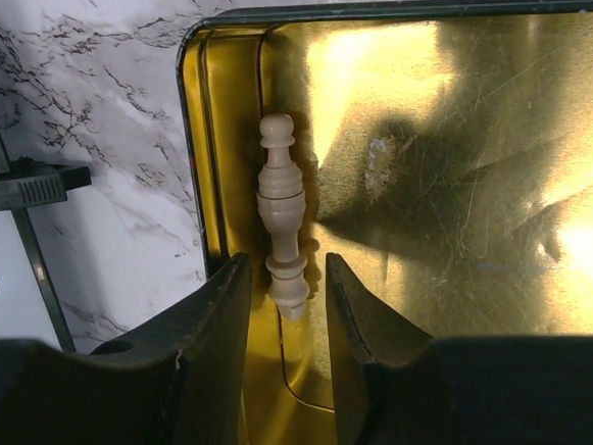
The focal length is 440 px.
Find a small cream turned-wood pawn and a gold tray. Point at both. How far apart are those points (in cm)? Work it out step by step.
Small cream turned-wood pawn: pixel (279, 191), depth ≈ 15.3 cm
Gold tray: pixel (484, 118), depth ≈ 13.9 cm
Gap in the image plane ≈ 6.9 cm
Depth gap = 15.3 - 13.9 = 1.4 cm
Straight-line distance = √(gap in the image plane² + depth gap²) = √(6.9² + 1.4²) = 7.0 cm
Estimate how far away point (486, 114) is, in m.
0.138
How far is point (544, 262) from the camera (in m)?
0.149
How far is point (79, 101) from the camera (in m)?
0.193
